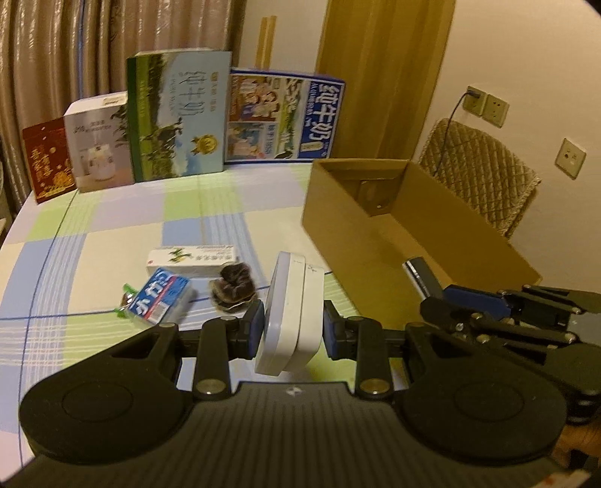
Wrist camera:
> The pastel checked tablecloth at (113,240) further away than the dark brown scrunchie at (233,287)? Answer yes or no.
yes
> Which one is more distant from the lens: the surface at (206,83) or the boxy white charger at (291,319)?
the surface at (206,83)
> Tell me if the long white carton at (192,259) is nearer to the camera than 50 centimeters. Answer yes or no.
yes
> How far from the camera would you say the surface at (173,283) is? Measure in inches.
12.7 inches
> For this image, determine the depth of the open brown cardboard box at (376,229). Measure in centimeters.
30.2 centimeters
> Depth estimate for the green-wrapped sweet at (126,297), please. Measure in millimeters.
308 millimeters
